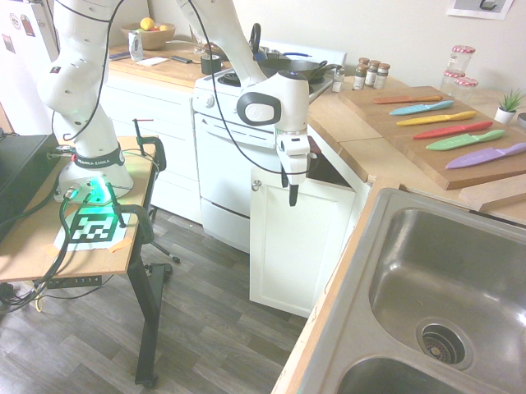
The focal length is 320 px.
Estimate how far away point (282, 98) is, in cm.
76.1
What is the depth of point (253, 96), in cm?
75.5
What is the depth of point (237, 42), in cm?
78.1
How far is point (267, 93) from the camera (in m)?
0.759
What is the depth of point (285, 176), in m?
0.969
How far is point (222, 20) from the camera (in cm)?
67.1
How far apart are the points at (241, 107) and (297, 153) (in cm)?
17.3
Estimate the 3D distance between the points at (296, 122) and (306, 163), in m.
0.103
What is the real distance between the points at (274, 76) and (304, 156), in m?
0.202
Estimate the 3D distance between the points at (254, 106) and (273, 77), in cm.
8.3
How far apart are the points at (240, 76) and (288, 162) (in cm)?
26.6
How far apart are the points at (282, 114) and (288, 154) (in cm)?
9.7
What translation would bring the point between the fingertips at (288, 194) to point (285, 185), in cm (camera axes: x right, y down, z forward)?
-0.8, -2.8, 2.9
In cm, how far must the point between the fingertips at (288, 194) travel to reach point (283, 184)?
4.2
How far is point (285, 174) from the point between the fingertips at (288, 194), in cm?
6.0
